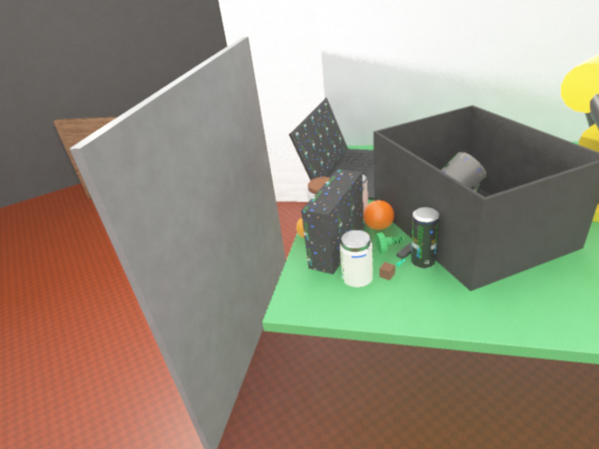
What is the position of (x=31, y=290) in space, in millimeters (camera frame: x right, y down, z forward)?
(-1309, 324, 2055)

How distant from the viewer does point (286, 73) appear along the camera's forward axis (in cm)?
207.3

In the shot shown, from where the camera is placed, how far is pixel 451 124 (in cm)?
115.3

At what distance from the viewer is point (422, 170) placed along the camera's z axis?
92.0cm

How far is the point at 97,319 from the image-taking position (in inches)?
71.98

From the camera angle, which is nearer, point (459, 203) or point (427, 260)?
point (459, 203)

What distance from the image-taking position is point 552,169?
3.161 ft

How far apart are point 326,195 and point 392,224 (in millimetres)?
253

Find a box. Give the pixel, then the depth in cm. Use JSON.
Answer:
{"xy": [332, 218], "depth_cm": 90.7}

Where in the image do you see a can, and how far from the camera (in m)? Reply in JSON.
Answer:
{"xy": [424, 237], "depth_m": 0.905}

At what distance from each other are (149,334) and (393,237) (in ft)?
3.852

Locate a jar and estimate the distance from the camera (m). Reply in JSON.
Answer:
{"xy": [356, 259], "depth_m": 0.880}

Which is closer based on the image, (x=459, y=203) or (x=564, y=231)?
(x=459, y=203)

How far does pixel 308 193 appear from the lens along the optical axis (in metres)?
1.140

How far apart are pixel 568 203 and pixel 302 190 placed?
1.664 meters

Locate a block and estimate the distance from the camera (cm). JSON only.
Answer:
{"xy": [387, 271], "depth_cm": 92.6}

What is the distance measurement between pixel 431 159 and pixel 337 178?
0.333 m

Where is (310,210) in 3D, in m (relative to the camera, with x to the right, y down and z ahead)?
(0.025, -0.030, 0.905)

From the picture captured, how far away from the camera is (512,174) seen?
3.543 ft

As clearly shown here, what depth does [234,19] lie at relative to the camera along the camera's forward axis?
6.516 feet
